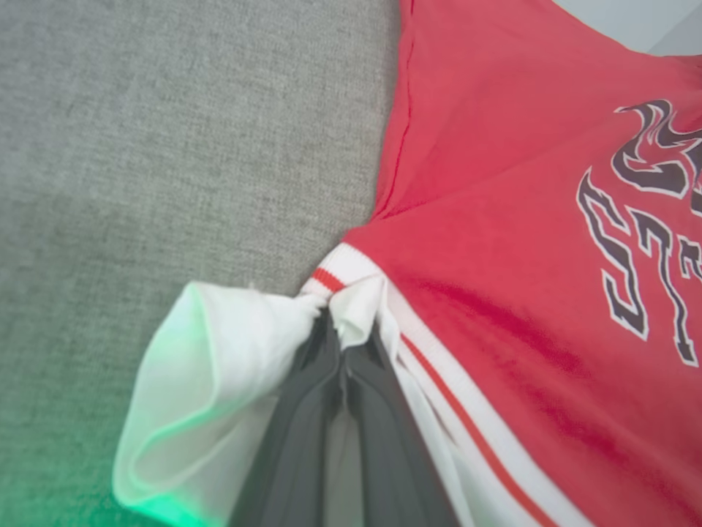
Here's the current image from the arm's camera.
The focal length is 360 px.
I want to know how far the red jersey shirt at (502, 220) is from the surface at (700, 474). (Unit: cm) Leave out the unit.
13.6
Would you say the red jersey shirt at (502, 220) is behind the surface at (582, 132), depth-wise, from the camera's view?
no
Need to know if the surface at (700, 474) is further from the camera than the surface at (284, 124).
yes
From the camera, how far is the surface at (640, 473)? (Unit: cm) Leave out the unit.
12.8
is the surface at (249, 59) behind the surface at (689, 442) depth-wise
no
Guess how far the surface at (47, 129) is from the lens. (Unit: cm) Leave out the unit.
9.0
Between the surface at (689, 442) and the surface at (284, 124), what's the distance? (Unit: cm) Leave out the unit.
20.2
